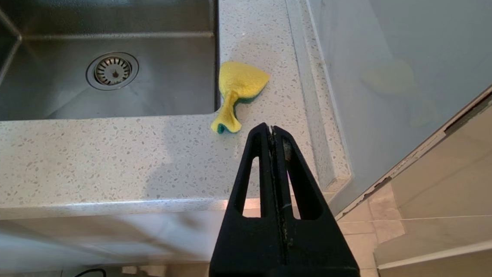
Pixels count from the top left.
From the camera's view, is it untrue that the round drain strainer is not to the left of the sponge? yes
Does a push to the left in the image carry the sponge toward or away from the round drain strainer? toward
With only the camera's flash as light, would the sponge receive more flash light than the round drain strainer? yes
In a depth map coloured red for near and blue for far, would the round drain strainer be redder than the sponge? no
